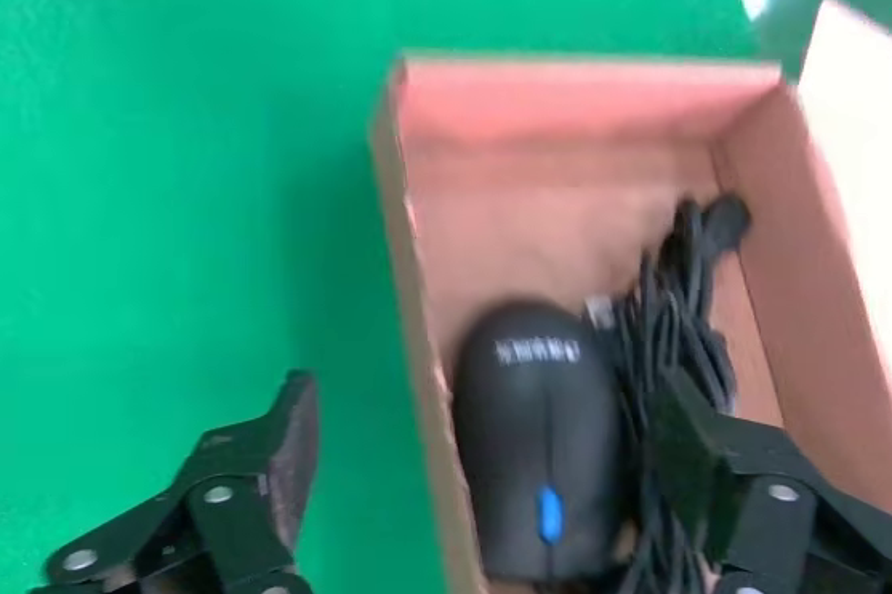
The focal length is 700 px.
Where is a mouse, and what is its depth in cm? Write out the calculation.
Pixel: (537, 391)
Edge pixels: (532, 299), (542, 581)
Size in pixels = √((542 - 532)² + (581 - 299)²) = 282 px
True size ≈ 10.6 cm
Depth = focal length × true size / size in pixels = 700 × 10.6 / 282 = 26.3 cm
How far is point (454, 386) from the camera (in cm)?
27.0
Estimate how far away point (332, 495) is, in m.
0.262
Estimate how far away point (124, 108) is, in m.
0.279
